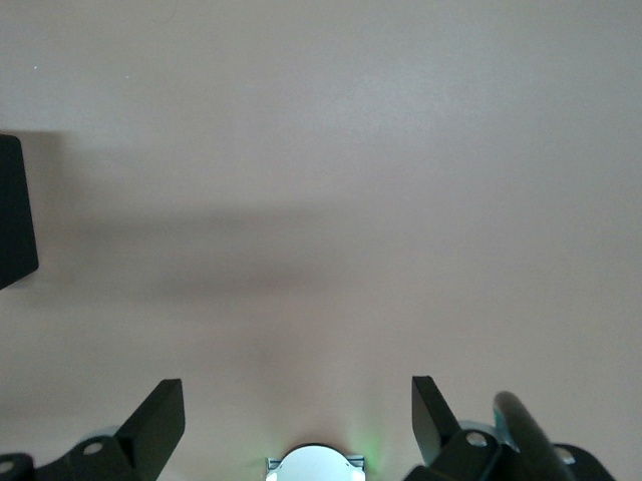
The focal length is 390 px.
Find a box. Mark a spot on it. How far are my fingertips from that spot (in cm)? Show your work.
Where the fingertips would meet: at (297, 383), depth ≈ 16.4 cm
Box: at (14, 215), depth ≈ 58.3 cm
Ahead = object depth − fingertip depth = 58.3 − 16.4 = 41.9 cm
Right of the fingertips ≈ -45.8 cm
Down from the fingertips ≈ -9.9 cm
Distance = √(ahead² + right² + down²) = √(41.9² + (-45.8)² + (-9.9)²) = 62.9 cm
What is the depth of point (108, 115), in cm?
59.5
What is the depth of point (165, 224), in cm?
63.6
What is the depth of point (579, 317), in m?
0.65
